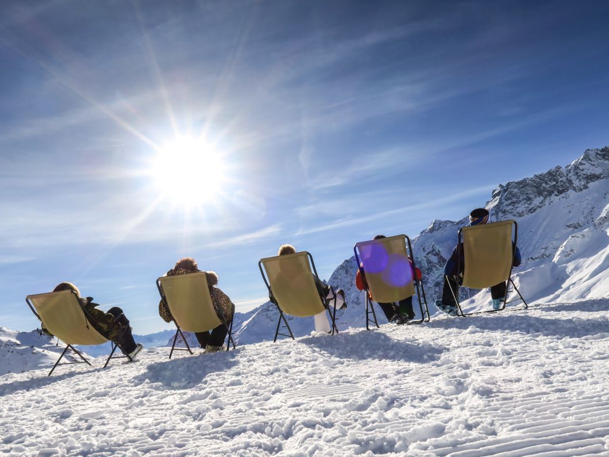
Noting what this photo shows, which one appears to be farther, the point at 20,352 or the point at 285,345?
the point at 20,352

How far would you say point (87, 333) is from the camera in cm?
633

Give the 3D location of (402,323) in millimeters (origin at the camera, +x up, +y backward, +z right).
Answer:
(-1544, -6826, 1589)

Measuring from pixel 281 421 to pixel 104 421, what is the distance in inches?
55.1

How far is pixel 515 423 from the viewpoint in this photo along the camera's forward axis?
2153 mm

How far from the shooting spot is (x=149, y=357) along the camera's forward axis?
7.18 metres

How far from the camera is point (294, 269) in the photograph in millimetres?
6235

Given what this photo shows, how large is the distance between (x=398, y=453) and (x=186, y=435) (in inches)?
51.5

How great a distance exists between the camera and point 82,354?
26.2 feet

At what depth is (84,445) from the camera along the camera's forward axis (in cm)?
255

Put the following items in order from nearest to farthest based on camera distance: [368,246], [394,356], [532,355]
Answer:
[532,355] → [394,356] → [368,246]

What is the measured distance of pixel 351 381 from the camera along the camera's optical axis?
11.0 feet

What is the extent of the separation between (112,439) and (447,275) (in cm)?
548

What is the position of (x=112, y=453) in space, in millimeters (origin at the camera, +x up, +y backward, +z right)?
(-1284, -2413, -1094)

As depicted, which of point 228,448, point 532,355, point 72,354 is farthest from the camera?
point 72,354

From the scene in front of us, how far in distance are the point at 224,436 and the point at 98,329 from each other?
15.2ft

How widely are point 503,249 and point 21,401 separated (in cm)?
630

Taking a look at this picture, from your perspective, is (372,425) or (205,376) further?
(205,376)

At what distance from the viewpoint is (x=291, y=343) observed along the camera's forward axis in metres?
5.95

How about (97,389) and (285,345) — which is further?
(285,345)

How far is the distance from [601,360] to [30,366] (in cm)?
1463

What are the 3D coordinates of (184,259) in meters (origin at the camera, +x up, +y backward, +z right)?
(-0.48, -6.50, -1.84)

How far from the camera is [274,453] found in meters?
2.20
